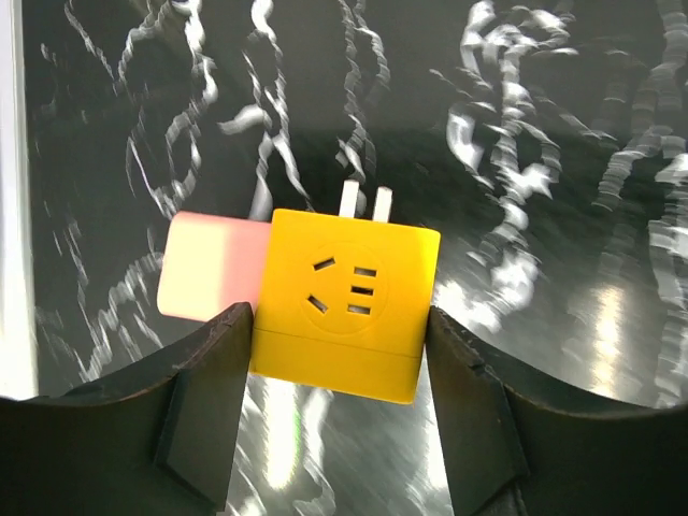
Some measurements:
If a robot correctly reported which side of the pale pink plug the yellow socket block at [347, 290] is on, what did it report, left or right?

right

In a horizontally flipped copy of this photo, is the pale pink plug to the right or left of the yellow socket block at [347, 290]?

right

